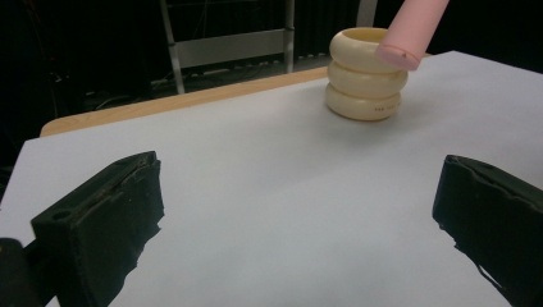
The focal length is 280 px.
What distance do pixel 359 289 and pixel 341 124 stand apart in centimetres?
22.0

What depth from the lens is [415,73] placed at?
509 mm

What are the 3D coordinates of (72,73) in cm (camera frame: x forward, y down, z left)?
(164.0, -48.0, 118.6)

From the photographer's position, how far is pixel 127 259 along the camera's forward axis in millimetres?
67

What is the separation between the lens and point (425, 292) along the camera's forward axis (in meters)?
0.184

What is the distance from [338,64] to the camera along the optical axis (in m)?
0.350

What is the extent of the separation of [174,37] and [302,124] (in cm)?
167.1

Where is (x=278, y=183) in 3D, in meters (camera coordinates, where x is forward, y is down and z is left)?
(0.270, 0.029, -0.007)

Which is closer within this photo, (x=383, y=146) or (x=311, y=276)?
(x=311, y=276)

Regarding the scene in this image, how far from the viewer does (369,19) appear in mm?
2570

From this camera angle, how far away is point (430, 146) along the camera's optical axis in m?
0.319

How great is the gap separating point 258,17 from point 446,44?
4.242 feet

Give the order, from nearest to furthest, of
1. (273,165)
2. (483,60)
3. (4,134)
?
(273,165) → (483,60) → (4,134)

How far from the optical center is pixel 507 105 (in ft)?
1.325

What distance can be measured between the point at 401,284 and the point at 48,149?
384 mm

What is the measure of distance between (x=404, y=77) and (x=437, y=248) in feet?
0.695

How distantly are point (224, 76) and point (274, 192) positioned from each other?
2.062 meters

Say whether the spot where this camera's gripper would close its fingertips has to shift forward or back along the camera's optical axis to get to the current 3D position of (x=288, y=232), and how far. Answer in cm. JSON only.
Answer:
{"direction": "forward", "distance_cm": 11.0}

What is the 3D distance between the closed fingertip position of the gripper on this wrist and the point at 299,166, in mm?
178

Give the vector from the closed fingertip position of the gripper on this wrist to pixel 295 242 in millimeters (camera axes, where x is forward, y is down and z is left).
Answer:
(102, 61, -9)

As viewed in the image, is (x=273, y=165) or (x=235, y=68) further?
(x=235, y=68)

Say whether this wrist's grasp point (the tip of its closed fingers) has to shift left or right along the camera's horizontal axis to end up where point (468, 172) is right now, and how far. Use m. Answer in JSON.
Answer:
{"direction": "right", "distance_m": 0.044}

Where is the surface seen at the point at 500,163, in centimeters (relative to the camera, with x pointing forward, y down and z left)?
(29.5, 1.0, -24.4)

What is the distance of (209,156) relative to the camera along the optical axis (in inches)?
12.04

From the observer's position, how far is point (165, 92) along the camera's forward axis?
73.01 inches

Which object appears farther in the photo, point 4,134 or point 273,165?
point 4,134

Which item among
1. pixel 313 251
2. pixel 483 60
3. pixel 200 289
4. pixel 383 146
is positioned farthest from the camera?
pixel 483 60
